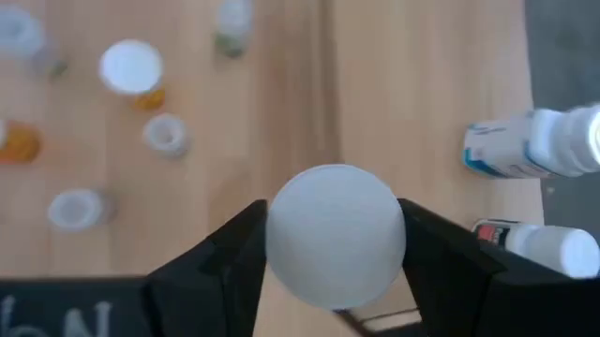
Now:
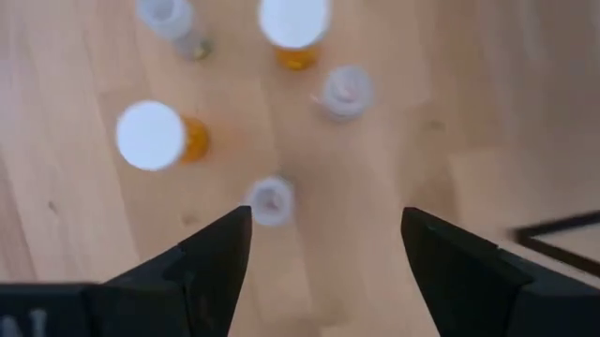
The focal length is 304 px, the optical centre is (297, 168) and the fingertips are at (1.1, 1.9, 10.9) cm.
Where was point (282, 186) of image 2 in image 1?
[88, 197]
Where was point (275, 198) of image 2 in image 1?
[79, 206]
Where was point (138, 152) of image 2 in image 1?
out of view
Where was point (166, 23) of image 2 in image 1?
[15, 41]
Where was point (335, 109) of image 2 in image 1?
[151, 145]
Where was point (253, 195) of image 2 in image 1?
[57, 200]
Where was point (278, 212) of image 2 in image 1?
[81, 218]
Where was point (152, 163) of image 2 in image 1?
out of view
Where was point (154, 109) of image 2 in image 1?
out of view
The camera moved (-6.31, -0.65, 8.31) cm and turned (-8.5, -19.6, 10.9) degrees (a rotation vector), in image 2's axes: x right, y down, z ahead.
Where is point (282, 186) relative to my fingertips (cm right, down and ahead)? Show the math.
In image 1: (88, 197)
Lens distortion: small
Corrected for the turn = (88, 197) rotated by (8.5, 19.6, -10.9) degrees = (220, 175)
Shift in x = 220 − 282 = -62 px
Pixels from centre = 220 − 297 = -77 px
Depth = (focal length × move right − pixels from centre × move ahead) ÷ shift = (304 × (-6.31) − (-77) × 8.31) ÷ (-62) = (-1918.24 − (-639.87)) ÷ (-62) = -1278.37 ÷ (-62) = 20.6 cm
Right of the camera = (x − centre x) × depth ÷ focal length = (282 − 297) × 20.6 ÷ 304 = -1.0 cm
Down from the camera = (y − centre y) × depth ÷ focal length = (186 − 168) × 20.6 ÷ 304 = 1.2 cm
From the fingertips = (right, down, depth) − fingertips = (-1.0, 1.2, 20.6) − (1.1, 1.9, 10.9) = (-2.1, -0.7, 9.7) cm
Between the fingers? no
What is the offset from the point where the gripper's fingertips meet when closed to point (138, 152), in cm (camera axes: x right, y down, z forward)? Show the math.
In image 1: out of view, so can't triangulate
Estimated depth ≈ 19.2 cm
Right of the camera ≈ -10.2 cm
Down from the camera ≈ -1.0 cm
From the fingertips = (right, down, depth) − fingertips = (-10.2, -1.0, 19.2) − (1.1, 1.9, 10.9) = (-11.3, -2.9, 8.3) cm
Between the fingers? no
